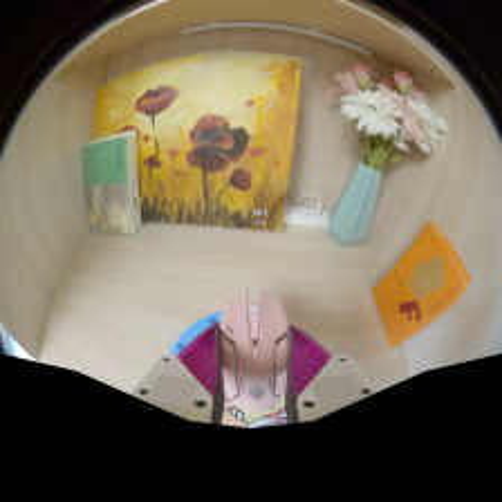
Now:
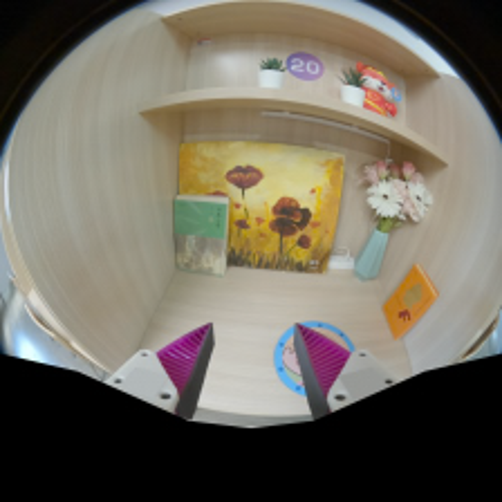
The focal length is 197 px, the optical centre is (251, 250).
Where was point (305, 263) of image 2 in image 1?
[247, 214]
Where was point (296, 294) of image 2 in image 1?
[227, 262]
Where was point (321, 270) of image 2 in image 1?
[273, 225]
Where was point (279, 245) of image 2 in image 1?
[202, 187]
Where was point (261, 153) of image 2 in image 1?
[176, 69]
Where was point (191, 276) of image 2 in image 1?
[101, 239]
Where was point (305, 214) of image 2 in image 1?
[239, 136]
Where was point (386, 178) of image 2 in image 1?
[370, 88]
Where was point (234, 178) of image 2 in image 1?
[143, 105]
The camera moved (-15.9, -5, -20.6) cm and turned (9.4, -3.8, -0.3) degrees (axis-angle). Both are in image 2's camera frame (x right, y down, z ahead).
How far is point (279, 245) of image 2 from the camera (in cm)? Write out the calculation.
Same point in image 1: (202, 187)
Lens distortion: small
With the camera's turn undone = (202, 187) rotated by (-9.4, 3.8, 0.3) degrees = (217, 222)
Shift in x = 217 - 279 = -62 px
Pixels from centre = 217 - 251 = -34 px
Depth = (focal length * move right - pixels from centre * move ahead) / shift = (197 * (-15.9) - (-34) * (-20.6)) / (-62) = (-3132.3 - 700.4) / (-62) = -3832.7 / (-62) = 61.8 cm
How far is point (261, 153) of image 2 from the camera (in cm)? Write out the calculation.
Same point in image 1: (176, 69)
Lens distortion: too large to triangulate
Depth by eye ~ 50.6 cm
